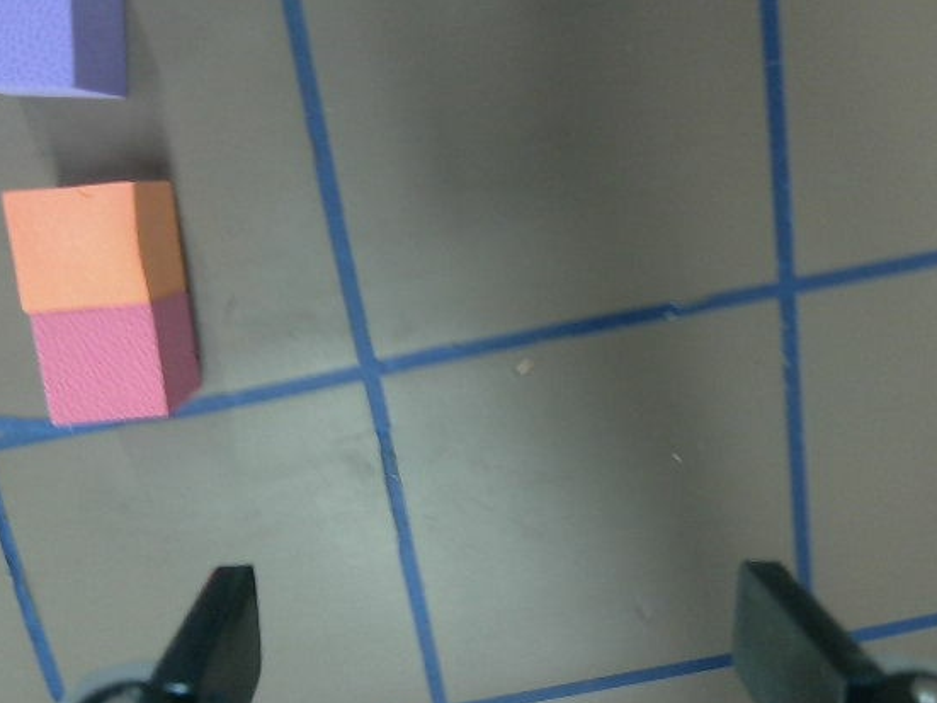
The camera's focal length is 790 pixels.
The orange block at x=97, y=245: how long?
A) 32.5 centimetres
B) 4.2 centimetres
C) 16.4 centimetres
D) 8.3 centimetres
D)
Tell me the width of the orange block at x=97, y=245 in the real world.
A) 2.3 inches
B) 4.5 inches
A)
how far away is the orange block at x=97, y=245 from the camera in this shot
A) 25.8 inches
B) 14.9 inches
B)
